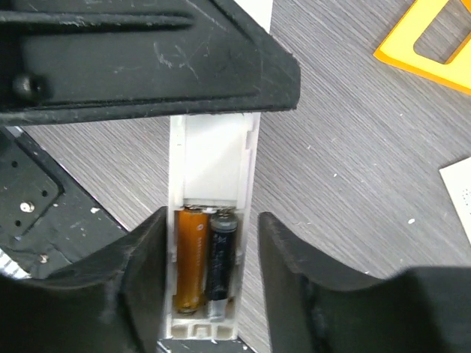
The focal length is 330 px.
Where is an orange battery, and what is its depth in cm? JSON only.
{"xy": [192, 219], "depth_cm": 11.3}
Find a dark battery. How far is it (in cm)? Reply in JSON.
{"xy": [223, 221], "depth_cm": 11.5}
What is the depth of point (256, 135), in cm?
10.8
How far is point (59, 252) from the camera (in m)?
0.313
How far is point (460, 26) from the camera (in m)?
0.278
